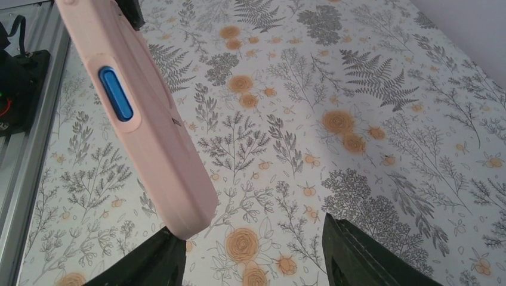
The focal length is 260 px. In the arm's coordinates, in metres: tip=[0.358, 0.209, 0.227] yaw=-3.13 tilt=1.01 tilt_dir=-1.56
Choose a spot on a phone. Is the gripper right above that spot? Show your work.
Phone: at (116, 93)
Going straight down, the gripper lands at: (262, 283)
Offset right in the picture ≈ -0.046 m
Offset up in the picture ≈ 0.035 m
Picture right, in the arm's axes = (cos(yaw), sin(yaw)) = (cos(-3.13), sin(-3.13)) = (-1.000, -0.012)
Picture up, in the arm's axes = (-sin(yaw), cos(yaw)) = (0.012, -1.000)
Move = offset right * picture right + offset up * picture up = -0.046 * (-1.000, -0.012) + 0.035 * (0.012, -1.000) = (0.046, -0.034) m
Goal = tip + move = (0.358, 0.209) + (0.046, -0.034) = (0.404, 0.175) m
Length of the move = sqrt(0.046^2 + (-0.034)^2) = 0.057 m
Lined up (within 0.02 m)? 0.057 >= 0.02, so no
